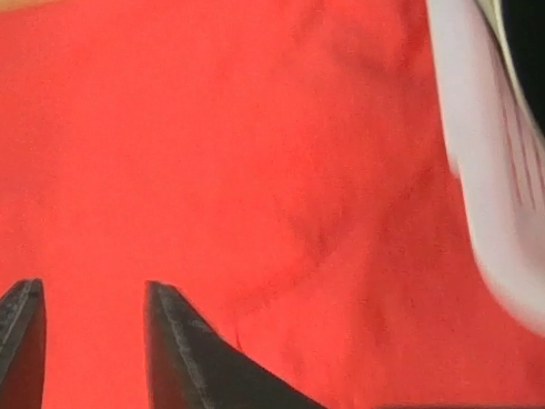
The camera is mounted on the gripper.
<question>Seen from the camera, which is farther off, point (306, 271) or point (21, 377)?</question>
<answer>Point (306, 271)</answer>
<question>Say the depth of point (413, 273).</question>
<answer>Around 14.9 in</answer>
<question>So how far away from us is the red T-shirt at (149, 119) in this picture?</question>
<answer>Around 18.1 in</answer>
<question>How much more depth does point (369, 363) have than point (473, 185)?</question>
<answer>Around 4.3 in</answer>
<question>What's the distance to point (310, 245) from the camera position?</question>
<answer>Around 15.8 in</answer>
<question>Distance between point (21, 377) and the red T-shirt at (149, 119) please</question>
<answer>Around 14.6 in</answer>
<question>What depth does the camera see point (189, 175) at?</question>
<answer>Around 17.3 in</answer>
